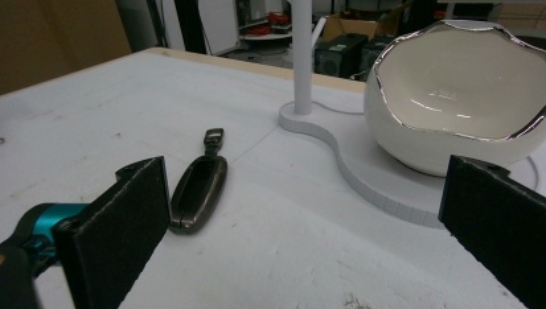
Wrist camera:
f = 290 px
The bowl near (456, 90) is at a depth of 26.8cm.
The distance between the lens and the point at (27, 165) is 31.2cm.
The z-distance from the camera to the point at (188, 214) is 22.2cm.
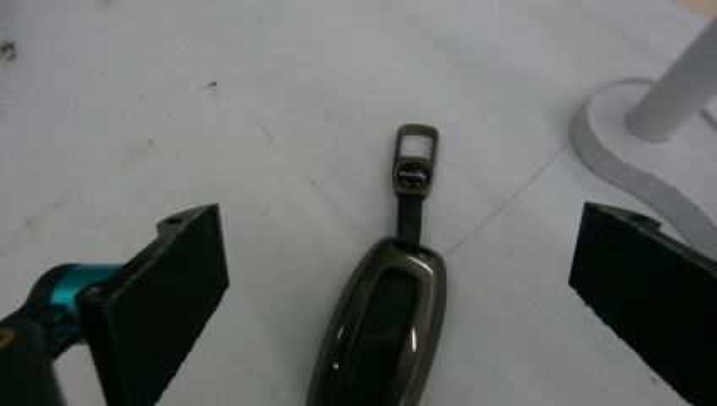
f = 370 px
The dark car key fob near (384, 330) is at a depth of 13.9cm.
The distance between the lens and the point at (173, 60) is 23.0cm.
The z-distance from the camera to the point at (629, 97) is 18.0cm.
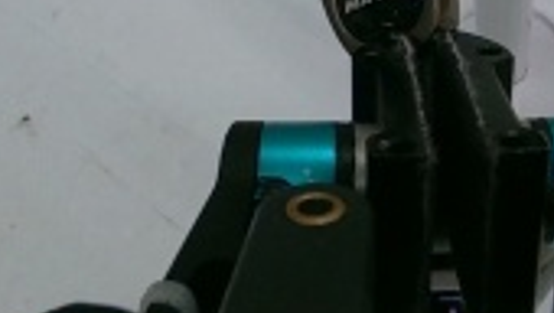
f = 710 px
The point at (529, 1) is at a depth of 21.2cm.
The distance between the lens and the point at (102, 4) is 36.6cm.
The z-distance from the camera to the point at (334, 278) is 6.3cm.
